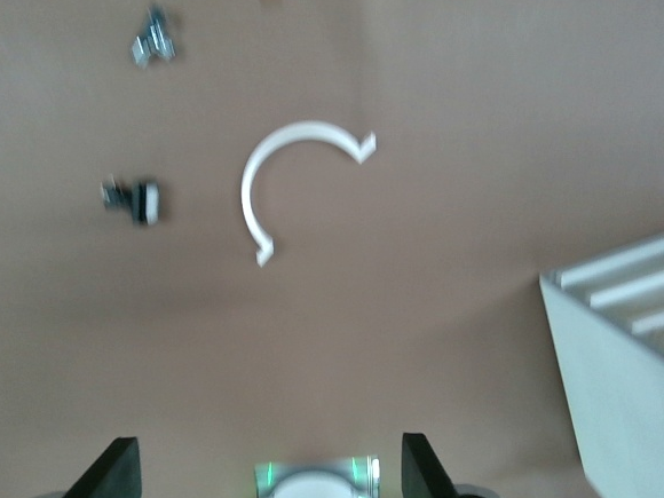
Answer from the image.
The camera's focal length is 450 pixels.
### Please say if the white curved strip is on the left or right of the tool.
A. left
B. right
B.

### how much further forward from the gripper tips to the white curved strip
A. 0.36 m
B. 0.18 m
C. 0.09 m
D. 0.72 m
A.

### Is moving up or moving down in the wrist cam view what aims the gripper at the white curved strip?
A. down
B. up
B.

